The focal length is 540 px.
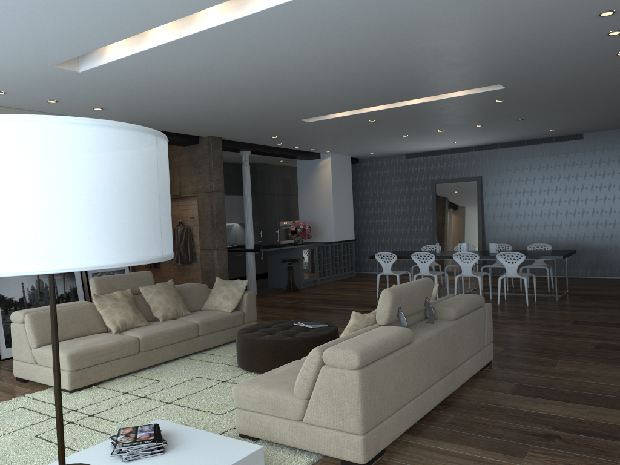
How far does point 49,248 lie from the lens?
1.25 meters

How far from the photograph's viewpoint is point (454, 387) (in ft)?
13.9

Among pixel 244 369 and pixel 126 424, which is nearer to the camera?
pixel 126 424

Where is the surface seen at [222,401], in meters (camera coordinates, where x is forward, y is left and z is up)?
(4.34, 0.71, -1.37)

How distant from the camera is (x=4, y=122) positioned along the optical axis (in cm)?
122

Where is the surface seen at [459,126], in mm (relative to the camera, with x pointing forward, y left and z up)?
(9560, -2668, 1881)

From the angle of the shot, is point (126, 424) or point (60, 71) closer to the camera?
point (126, 424)

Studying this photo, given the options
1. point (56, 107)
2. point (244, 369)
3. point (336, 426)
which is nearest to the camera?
point (336, 426)

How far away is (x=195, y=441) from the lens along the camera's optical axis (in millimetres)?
3157

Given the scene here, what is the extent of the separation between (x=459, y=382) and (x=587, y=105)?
5747 millimetres

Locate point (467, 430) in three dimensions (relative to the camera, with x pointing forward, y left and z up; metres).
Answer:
(3.59, -1.05, -1.33)

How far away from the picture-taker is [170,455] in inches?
118

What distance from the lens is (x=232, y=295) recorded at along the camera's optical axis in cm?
664

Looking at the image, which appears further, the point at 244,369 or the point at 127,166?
the point at 244,369

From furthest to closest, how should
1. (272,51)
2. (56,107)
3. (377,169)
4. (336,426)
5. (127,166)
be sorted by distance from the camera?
(377,169)
(56,107)
(272,51)
(336,426)
(127,166)

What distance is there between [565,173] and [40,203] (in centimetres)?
1180

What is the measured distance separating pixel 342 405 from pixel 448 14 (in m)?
3.02

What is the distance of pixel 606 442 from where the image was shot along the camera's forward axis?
3.31 metres

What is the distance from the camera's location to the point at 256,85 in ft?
19.8

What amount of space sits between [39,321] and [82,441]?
1895 millimetres

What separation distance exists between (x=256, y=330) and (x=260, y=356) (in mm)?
489

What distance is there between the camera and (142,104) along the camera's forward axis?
6.70m

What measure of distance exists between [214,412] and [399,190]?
10171 millimetres
